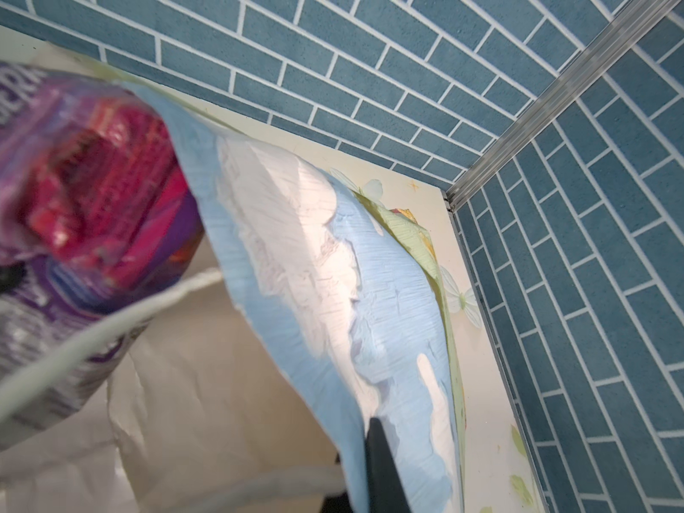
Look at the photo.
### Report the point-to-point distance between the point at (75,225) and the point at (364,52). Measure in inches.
17.4 inches

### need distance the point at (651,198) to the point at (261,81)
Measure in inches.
21.8 inches

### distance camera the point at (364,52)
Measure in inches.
16.3 inches

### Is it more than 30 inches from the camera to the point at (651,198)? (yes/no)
No

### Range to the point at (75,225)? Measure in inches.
2.7 inches

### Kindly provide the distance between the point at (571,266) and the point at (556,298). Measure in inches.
2.1 inches

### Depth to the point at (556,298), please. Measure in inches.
17.4 inches

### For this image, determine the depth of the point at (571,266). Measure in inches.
17.0 inches

